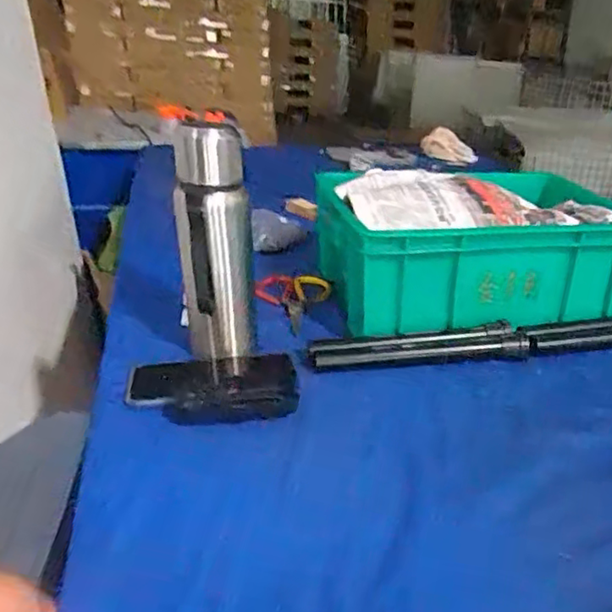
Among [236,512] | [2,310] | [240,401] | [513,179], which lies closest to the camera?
[236,512]

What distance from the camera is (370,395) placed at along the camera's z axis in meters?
0.626

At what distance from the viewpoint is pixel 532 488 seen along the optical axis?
0.493 meters

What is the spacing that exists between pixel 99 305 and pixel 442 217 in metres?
1.061

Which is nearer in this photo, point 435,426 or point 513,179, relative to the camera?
point 435,426

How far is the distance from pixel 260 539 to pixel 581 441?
31.3 centimetres

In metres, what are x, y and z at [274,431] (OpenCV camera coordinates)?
(-0.023, 0.121, 0.575)

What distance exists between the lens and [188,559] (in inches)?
17.61

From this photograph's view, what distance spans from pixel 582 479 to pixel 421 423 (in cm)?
16.4

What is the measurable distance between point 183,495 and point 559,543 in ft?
1.009

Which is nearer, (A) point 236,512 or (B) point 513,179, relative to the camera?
(A) point 236,512

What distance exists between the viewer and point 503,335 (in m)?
0.685

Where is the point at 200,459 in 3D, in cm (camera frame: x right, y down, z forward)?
(-8.6, 13.8, 54.7)

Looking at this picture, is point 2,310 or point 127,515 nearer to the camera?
point 127,515

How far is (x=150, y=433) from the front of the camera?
22.57 inches

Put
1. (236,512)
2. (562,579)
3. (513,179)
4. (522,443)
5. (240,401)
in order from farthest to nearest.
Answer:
(513,179) → (240,401) → (522,443) → (236,512) → (562,579)

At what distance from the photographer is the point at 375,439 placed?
0.567 m

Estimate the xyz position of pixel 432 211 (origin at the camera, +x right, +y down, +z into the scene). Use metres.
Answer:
(0.162, -0.112, 0.737)

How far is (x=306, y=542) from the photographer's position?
0.462 meters

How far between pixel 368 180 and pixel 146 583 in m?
0.576

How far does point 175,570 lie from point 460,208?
0.519 metres

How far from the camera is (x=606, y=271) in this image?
0.722 meters

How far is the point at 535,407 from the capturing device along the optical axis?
1.938 ft
